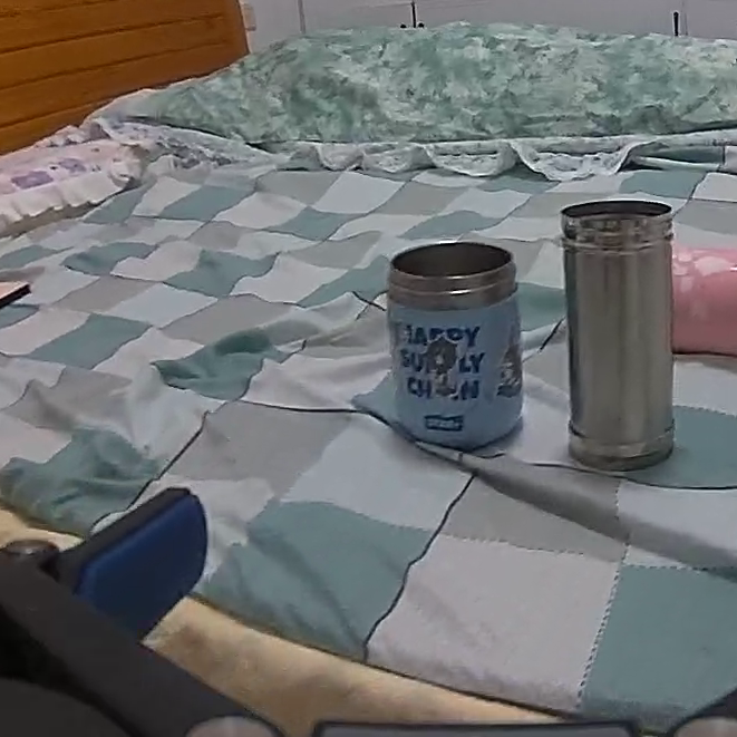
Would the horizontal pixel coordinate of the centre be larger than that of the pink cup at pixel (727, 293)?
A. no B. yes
A
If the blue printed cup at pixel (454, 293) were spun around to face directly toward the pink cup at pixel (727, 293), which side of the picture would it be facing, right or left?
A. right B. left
A
